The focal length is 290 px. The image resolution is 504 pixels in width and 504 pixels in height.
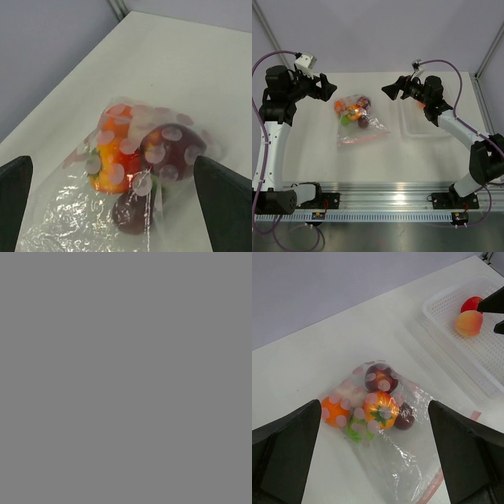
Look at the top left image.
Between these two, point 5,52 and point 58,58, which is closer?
point 5,52

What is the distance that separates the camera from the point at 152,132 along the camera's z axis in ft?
1.362

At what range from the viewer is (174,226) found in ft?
1.326

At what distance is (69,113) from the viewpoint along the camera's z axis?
2.189ft

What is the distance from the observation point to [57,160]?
591 millimetres

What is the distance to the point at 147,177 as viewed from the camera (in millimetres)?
391

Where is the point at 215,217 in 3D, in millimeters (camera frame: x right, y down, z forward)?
(37, 38, 120)

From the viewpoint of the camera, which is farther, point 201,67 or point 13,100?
point 13,100

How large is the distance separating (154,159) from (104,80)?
13.31 inches

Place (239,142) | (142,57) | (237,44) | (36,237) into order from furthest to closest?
(142,57) → (237,44) → (36,237) → (239,142)

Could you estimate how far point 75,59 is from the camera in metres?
0.818

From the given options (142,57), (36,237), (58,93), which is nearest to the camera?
(36,237)

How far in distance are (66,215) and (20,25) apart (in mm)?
467

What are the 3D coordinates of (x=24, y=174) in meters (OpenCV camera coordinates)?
(-0.049, 0.023, 0.135)

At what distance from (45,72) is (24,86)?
0.069 m

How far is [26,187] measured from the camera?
13.9cm

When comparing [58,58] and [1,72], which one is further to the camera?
[58,58]

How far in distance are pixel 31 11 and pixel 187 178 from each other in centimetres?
55.2

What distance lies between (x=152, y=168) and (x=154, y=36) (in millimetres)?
407

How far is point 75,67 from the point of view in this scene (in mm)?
827

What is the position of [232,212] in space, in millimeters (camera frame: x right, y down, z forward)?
(38, 31, 104)

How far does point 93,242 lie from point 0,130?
464 mm

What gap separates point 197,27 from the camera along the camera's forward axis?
63.5 cm
